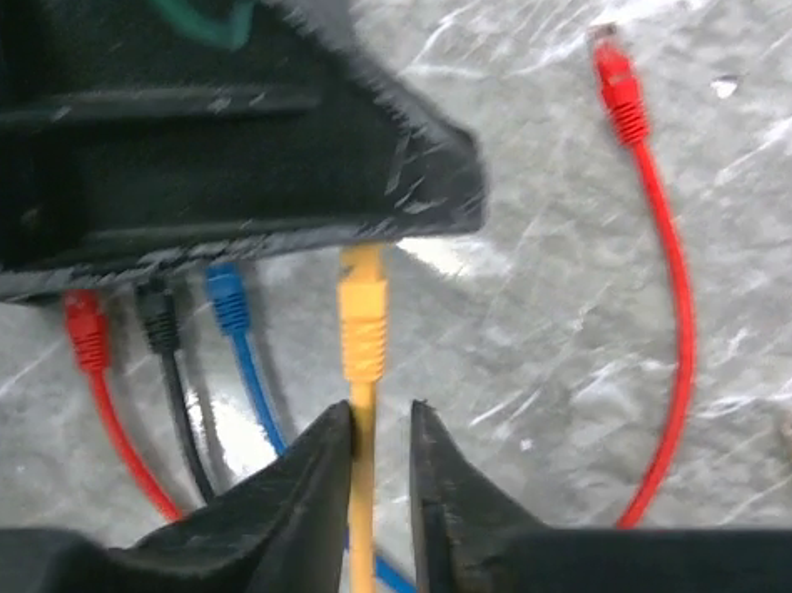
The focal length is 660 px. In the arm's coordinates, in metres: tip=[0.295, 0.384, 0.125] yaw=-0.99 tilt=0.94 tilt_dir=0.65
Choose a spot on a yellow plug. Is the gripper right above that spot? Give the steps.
Yellow plug: pixel (360, 318)
Where the gripper would land: (419, 403)
Offset right in the picture ≈ -0.002 m
Offset up in the picture ≈ 0.021 m
Picture right, in the arm's axes = (cos(yaw), sin(yaw)) = (cos(-0.99), sin(-0.99)) = (0.549, -0.836)
Picture up, in the arm's axes = (-sin(yaw), cos(yaw)) = (0.836, 0.549)
Move = offset right * picture right + offset up * picture up = -0.002 * (0.549, -0.836) + 0.021 * (0.836, 0.549) = (0.016, 0.013) m
Target = tip + move = (0.295, 0.384) + (0.016, 0.013) = (0.311, 0.397) m
Length of the move = sqrt(0.016^2 + 0.013^2) = 0.021 m
Lined up (within 0.02 m)? 0.021 >= 0.02, so no
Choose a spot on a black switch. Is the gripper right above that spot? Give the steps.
Black switch: pixel (191, 109)
Where the gripper would land: (419, 403)
Offset right in the picture ≈ -0.020 m
Offset up in the picture ≈ 0.049 m
Picture right, in the arm's axes = (cos(yaw), sin(yaw)) = (cos(-0.99), sin(-0.99)) = (0.549, -0.836)
Picture up, in the arm's axes = (-sin(yaw), cos(yaw)) = (0.836, 0.549)
Move = offset right * picture right + offset up * picture up = -0.020 * (0.549, -0.836) + 0.049 * (0.836, 0.549) = (0.030, 0.044) m
Target = tip + move = (0.295, 0.384) + (0.030, 0.044) = (0.325, 0.428) m
Length of the move = sqrt(0.030^2 + 0.044^2) = 0.053 m
Lined up (within 0.02 m)? 0.053 >= 0.02, so no
